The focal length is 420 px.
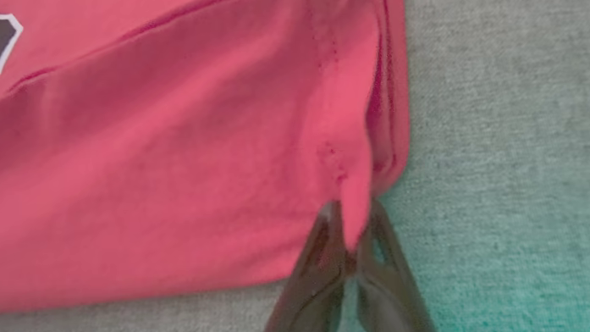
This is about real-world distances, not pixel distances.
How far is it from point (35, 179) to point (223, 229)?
0.07 meters

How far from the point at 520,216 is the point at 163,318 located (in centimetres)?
9.1

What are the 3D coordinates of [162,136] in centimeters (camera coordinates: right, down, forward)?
(-3.5, -0.8, 11.9)

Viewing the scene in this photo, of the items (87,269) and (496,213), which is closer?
(496,213)

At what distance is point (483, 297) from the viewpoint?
86 mm

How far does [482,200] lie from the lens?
93 millimetres

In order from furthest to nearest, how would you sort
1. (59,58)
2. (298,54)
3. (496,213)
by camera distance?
1. (59,58)
2. (298,54)
3. (496,213)

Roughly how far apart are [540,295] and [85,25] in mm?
165

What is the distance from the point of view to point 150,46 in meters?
0.12

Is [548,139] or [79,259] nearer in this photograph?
[548,139]

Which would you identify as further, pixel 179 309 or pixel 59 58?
pixel 59 58

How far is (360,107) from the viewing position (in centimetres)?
10.1

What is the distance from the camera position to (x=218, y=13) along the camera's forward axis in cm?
11.6

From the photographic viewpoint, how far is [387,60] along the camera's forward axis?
109 millimetres

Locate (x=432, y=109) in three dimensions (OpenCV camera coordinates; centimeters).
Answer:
(3.6, -1.5, 10.5)

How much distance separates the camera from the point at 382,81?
10.5 centimetres

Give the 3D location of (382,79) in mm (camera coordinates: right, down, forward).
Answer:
(22, -22, 105)

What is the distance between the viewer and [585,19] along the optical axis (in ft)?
0.33

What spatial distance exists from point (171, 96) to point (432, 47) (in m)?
0.07

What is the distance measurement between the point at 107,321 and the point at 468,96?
0.11 meters

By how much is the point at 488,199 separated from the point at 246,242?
0.06 metres

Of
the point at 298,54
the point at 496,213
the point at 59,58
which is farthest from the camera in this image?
the point at 59,58

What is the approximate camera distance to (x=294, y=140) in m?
0.11
